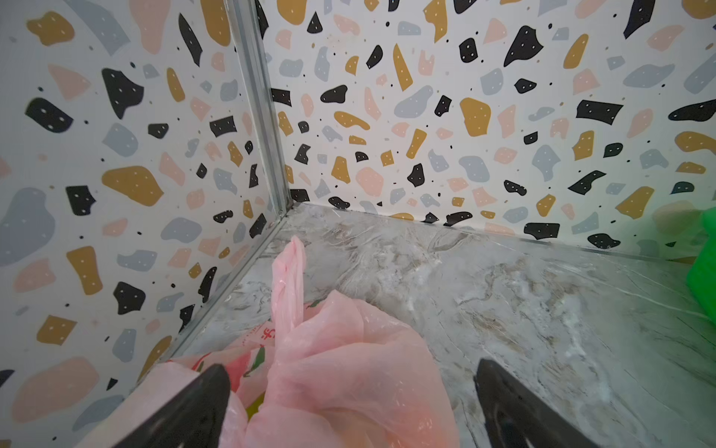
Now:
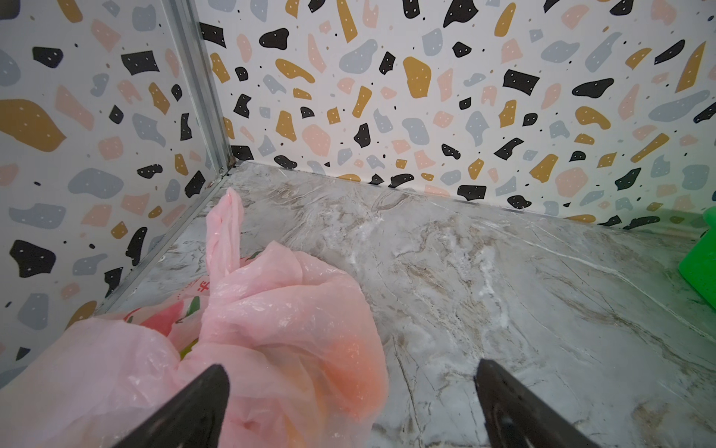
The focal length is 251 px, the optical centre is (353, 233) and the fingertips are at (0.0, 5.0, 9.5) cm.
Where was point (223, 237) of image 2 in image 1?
[289, 287]
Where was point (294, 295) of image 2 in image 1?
[359, 355]
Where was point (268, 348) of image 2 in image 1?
[332, 413]
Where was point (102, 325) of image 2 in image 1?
[180, 374]
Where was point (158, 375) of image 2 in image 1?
[228, 438]
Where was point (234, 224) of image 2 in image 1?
[299, 274]
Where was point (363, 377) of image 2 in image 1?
out of view
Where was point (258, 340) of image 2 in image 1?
[322, 402]
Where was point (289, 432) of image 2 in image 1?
out of view
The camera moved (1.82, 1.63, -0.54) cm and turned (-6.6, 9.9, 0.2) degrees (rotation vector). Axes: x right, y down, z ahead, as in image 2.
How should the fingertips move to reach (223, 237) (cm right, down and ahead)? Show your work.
Match in image 1: (289, 287)
Lens distortion: small, but non-square pixels can throw off triangulation
Estimated depth ≈ 21.9 cm
Right of the camera = (x − centre x) × depth / focal length = (223 − 353) × 21.9 / 251 = -11.3 cm
Down from the camera = (y − centre y) × depth / focal length = (237 − 233) × 21.9 / 251 = 0.3 cm
Offset = (right, down, depth) − fingertips = (-11.3, 0.3, 21.9) − (0.0, 5.0, 9.5) = (-11.3, -4.7, 12.4) cm
Between the fingers? no
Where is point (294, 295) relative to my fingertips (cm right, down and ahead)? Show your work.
Match in image 1: (359, 355)
Lens distortion: small, but non-square pixels can throw off triangulation
Estimated depth ≈ 19.4 cm
Right of the camera ≈ -4.6 cm
Down from the camera ≈ 4.5 cm
Offset = (right, down, depth) − fingertips = (-4.6, 4.5, 19.4) − (0.0, 5.0, 9.5) = (-4.6, -0.5, 9.9) cm
Between the fingers? no
